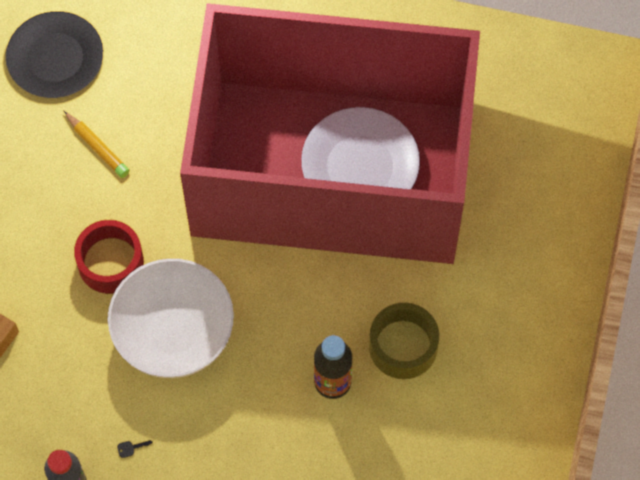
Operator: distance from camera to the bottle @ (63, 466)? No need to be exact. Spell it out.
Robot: two hundred fifty-four centimetres
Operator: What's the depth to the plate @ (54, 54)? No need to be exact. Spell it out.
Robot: two hundred eighty-nine centimetres
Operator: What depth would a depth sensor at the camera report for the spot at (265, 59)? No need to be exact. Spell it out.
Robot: two hundred seventy-nine centimetres
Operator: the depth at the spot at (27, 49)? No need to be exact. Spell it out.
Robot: two hundred ninety centimetres
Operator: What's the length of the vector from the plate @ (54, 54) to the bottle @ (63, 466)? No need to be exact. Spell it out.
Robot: sixty-eight centimetres
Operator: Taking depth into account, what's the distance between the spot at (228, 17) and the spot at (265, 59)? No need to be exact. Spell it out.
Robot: twelve centimetres
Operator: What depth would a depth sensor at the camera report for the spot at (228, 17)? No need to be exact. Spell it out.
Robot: two hundred sixty-nine centimetres
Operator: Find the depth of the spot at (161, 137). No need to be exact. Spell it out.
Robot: two hundred eighty-five centimetres
